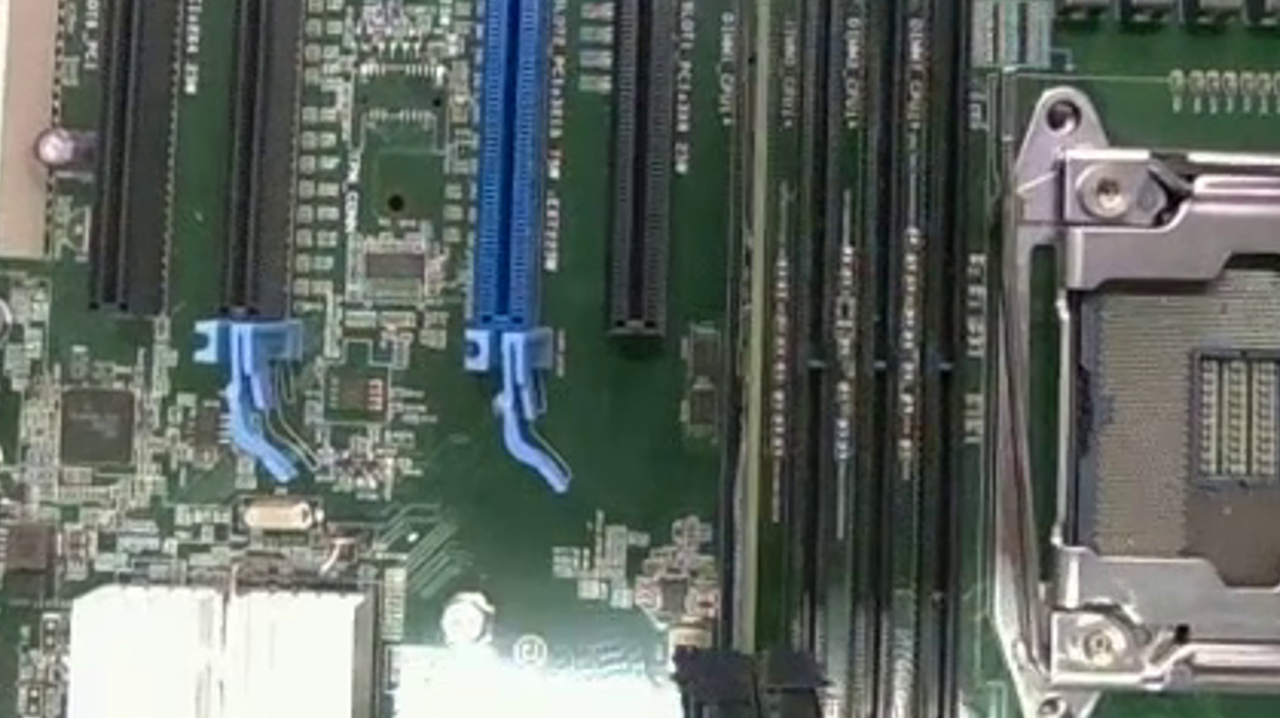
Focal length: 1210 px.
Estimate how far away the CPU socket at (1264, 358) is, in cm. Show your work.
Physical span: about 8.3 cm
Edges: (1256, 691), (1270, 156)
Apparent span = sqrt((1270 - 1256)^2 + (691 - 156)^2) = 535 px
Depth = focal length * physical span / apparent span = 1210 * 8.3 / 535 = 18.8 cm
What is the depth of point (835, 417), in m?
0.19
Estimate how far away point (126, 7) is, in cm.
19.4
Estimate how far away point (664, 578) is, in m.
0.19
